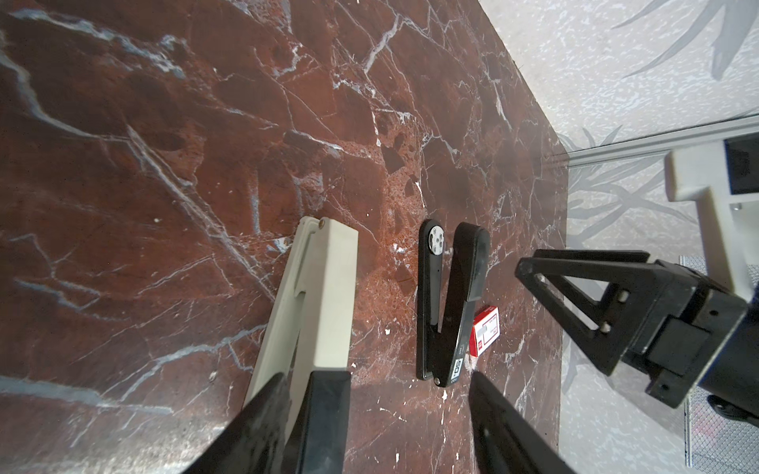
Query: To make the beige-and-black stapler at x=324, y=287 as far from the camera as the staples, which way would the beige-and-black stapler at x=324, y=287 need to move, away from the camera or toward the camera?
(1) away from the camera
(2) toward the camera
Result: (1)
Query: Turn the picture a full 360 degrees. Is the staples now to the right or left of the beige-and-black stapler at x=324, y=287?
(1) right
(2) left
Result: (1)
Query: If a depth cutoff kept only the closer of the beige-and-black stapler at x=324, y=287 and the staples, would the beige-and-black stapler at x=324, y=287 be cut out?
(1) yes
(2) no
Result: (2)
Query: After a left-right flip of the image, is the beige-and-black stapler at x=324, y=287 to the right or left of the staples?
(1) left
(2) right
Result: (2)
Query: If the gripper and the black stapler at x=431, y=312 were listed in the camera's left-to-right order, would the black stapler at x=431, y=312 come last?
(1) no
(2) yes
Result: (2)
